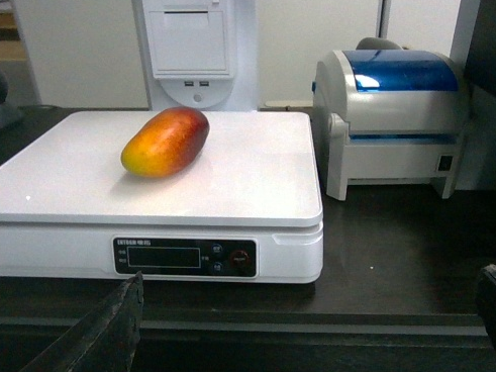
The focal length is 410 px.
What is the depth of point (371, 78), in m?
0.50
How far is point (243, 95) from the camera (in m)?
0.67
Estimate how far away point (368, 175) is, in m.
0.53
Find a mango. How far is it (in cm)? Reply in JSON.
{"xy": [166, 143], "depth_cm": 40.2}
